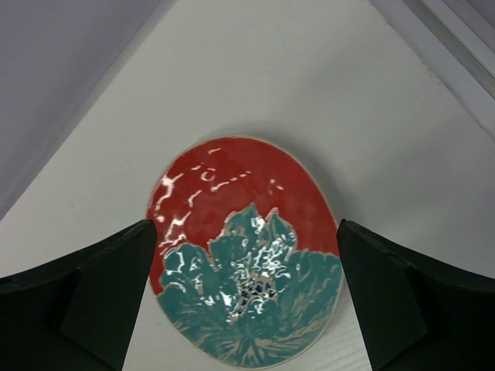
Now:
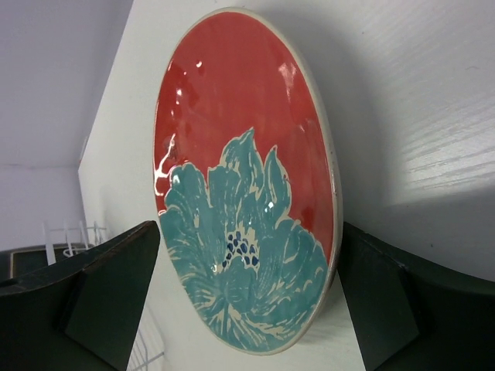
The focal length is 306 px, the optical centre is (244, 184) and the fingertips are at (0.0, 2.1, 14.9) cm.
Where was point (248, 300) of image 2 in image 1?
[274, 325]
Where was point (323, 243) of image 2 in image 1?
[333, 251]
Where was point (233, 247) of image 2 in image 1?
[248, 292]
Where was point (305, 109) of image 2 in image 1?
[300, 183]
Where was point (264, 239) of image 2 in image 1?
[278, 273]
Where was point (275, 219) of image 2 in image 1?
[284, 256]
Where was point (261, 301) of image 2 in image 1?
[286, 319]
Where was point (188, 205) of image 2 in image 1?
[187, 278]
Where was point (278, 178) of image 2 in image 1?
[282, 229]
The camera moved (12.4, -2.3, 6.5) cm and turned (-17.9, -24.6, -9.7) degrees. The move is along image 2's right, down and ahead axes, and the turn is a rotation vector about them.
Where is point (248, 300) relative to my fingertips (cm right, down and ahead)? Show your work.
In image 1: (274, 325)
Lens distortion: small
With the camera's turn undone = (274, 325) rotated by (17.9, 24.6, 9.7) degrees = (393, 245)
Parallax in x = 393 - 248 = 145 px
Pixels from centre = 393 - 244 = 149 px
Depth = (focal length × move right - pixels from centre × move ahead) / parallax = (306 × 12.4 - 149 × 6.5) / 145 = (3794.4 - 968.5) / 145 = 2825.9 / 145 = 19.5 cm
Right of the camera = (x - centre x) × depth / focal length = (248 - 244) × 19.5 / 306 = 0.3 cm
Down from the camera = (y - centre y) × depth / focal length = (300 - 184) × 19.5 / 306 = 7.4 cm
From the fingertips = (right, down, depth) - fingertips = (0.3, 7.4, 19.5) - (0.0, 2.1, 14.9) = (0.3, 5.3, 4.6) cm
Between the fingers? no
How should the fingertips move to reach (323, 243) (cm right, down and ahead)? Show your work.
In image 1: (333, 251)
Lens distortion: small
With the camera's turn undone = (333, 251) rotated by (17.9, 24.6, 9.7) degrees = (494, 188)
Parallax in x = 494 - 323 = 171 px
Pixels from centre = 494 - 244 = 250 px
Depth = (focal length × move right - pixels from centre × move ahead) / parallax = (306 × 12.4 - 250 × 6.5) / 171 = (3794.4 - 1625) / 171 = 2169.4 / 171 = 12.7 cm
Right of the camera = (x - centre x) × depth / focal length = (323 - 244) × 12.7 / 306 = 3.3 cm
Down from the camera = (y - centre y) × depth / focal length = (243 - 184) × 12.7 / 306 = 2.4 cm
From the fingertips = (right, down, depth) - fingertips = (3.3, 2.4, 12.7) - (0.0, 2.1, 14.9) = (3.3, 0.3, -2.2) cm
Between the fingers? maybe
